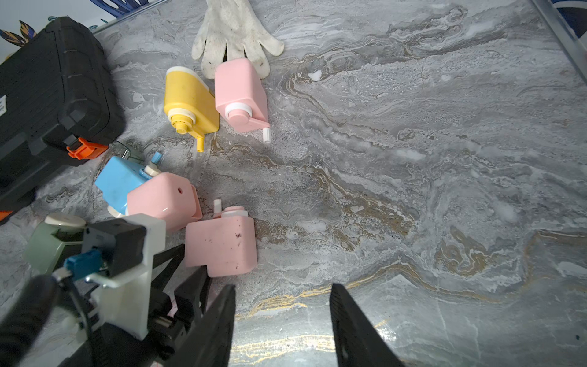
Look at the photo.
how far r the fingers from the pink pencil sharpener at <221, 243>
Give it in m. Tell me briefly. 0.186 m away.
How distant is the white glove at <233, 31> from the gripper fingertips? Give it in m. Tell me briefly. 0.408 m in a straight line.
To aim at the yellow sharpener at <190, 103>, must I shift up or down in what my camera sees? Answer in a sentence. Shift up, then it points at the yellow sharpener at <190, 103>.
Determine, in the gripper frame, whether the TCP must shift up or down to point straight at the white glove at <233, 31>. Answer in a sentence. To aim directly at the white glove at <233, 31>, the end effector must shift, in its own frame, up.
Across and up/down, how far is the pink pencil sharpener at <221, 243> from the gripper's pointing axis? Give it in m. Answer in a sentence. Aligning the claw with the pink pencil sharpener at <221, 243> in the gripper frame takes 0.082 m to the left and 0.097 m down.
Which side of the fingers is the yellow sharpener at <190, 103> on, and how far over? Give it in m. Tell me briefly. 0.134 m to the left or so.
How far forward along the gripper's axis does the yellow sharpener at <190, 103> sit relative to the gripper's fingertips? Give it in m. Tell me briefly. Something like 0.238 m.
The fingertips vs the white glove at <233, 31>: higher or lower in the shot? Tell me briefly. In the shot, the fingertips appear lower than the white glove at <233, 31>.
